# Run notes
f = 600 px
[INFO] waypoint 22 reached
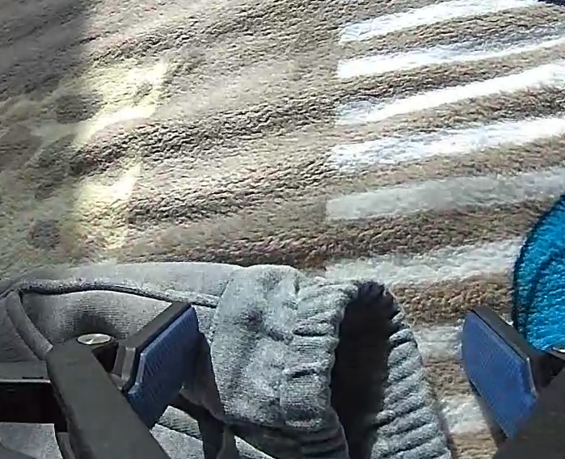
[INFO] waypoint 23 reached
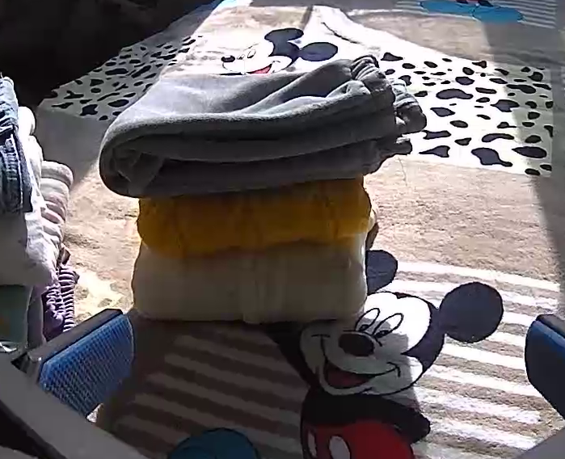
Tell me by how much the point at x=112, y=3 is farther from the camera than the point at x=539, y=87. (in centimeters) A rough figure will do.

approximately 79 cm

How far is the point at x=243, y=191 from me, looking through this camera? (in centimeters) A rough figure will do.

approximately 44 cm

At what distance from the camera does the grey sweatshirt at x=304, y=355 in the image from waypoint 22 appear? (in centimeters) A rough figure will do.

approximately 13 cm

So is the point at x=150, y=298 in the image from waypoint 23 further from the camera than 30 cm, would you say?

yep

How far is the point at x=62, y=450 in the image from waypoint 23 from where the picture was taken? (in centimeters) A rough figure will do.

approximately 7 cm

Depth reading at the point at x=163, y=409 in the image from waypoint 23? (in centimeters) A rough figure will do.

approximately 45 cm

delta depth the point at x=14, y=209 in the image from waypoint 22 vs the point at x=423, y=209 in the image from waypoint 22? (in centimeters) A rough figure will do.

approximately 8 cm

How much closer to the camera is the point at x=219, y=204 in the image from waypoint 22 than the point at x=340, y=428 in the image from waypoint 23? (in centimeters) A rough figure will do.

21 cm

